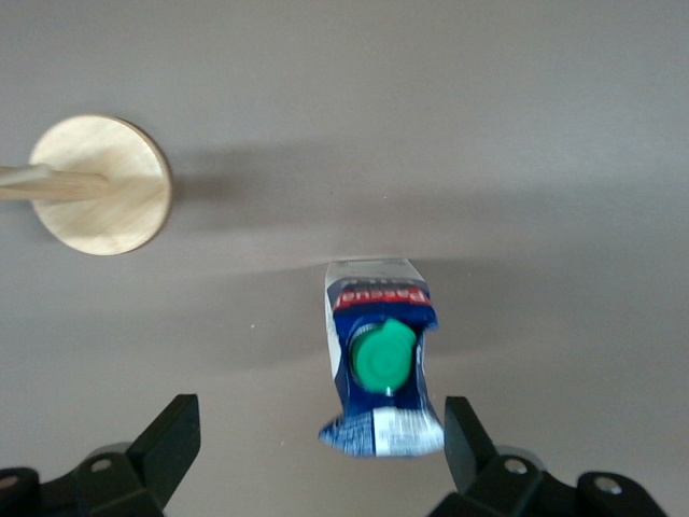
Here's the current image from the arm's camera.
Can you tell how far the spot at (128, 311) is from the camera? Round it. About 39 cm.
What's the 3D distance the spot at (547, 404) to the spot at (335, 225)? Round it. About 28 cm.
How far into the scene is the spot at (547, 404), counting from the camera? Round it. About 42 cm.
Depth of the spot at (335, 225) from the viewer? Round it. About 39 cm.
